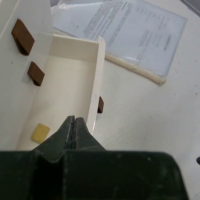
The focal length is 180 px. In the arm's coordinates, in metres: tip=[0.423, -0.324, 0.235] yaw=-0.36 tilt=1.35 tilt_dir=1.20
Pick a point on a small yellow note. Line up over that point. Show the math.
Small yellow note: pixel (39, 131)
Spot straight below the gripper: (72, 161)
Error right in the picture ≈ -0.062 m
Error up in the picture ≈ 0.047 m
Picture right, in the arm's axes = (cos(yaw), sin(yaw)) = (cos(-0.36), sin(-0.36)) = (0.936, -0.352)
Picture up, in the arm's axes = (-sin(yaw), cos(yaw)) = (0.352, 0.936)
Move = error right × picture right + error up × picture up = -0.062 × (0.936, -0.352) + 0.047 × (0.352, 0.936) = (-0.041, 0.066) m
New position = tip + move = (0.423, -0.324) + (-0.041, 0.066) = (0.382, -0.258) m
Distance to move = √((-0.041)² + 0.066²) = 0.078 m
Lined up before moving (within 0.02 m)? 0.078 ≥ 0.02, so no
